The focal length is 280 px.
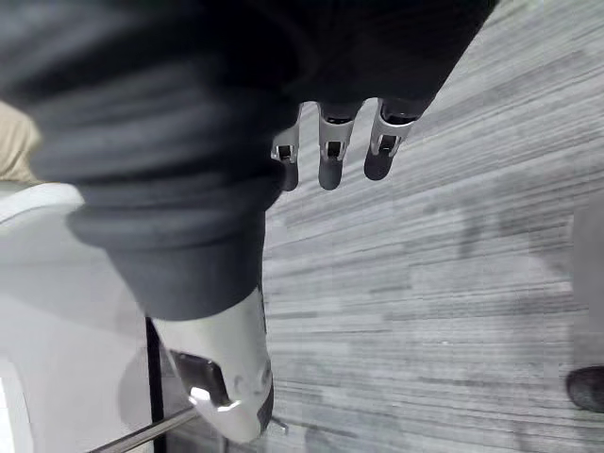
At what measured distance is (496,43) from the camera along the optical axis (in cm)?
52.1

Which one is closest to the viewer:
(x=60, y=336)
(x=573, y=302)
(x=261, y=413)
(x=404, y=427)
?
(x=261, y=413)

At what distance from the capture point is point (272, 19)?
4.6 cm

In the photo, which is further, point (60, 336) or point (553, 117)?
point (60, 336)

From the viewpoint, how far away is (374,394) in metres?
0.632

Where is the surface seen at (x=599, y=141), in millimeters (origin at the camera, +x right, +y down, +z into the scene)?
(474, -146, 429)

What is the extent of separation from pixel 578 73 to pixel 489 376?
1.737ft

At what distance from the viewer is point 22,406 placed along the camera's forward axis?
420 millimetres

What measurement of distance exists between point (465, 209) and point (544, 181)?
0.121 metres

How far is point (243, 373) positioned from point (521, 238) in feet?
1.893

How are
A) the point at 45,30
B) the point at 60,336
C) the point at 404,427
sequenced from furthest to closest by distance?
the point at 60,336, the point at 404,427, the point at 45,30

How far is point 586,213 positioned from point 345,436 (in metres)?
0.650

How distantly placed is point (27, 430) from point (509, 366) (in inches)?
30.01

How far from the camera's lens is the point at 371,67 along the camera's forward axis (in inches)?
2.51

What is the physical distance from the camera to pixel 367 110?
67.2cm

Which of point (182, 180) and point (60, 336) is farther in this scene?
point (60, 336)

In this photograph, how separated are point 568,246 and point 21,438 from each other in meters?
0.856

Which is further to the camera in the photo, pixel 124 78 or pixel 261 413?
pixel 261 413

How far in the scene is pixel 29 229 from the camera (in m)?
0.494

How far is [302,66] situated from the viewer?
0.052m

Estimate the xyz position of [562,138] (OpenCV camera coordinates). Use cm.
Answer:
(43.9, -15.9, 45.8)

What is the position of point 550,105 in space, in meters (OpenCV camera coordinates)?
(0.430, -0.218, 0.470)

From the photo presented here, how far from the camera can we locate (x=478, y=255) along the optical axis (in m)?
0.522
